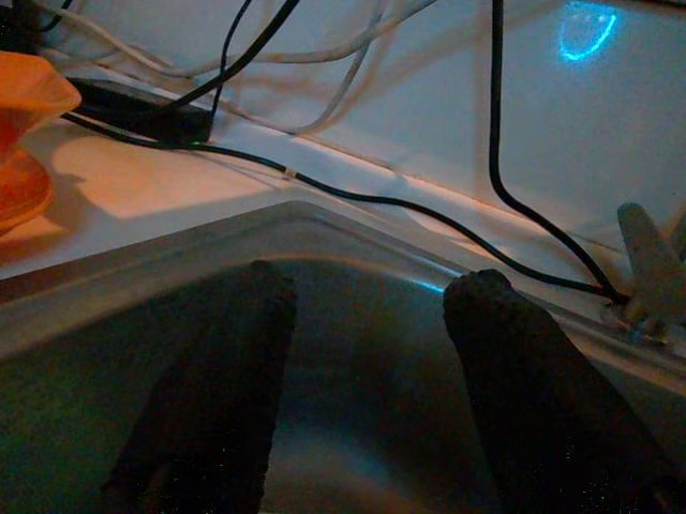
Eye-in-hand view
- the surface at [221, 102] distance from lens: 433 millimeters
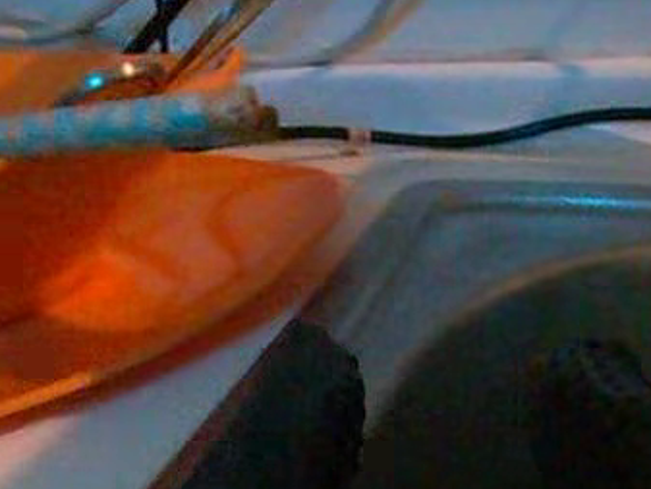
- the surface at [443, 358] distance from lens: 218 millimeters
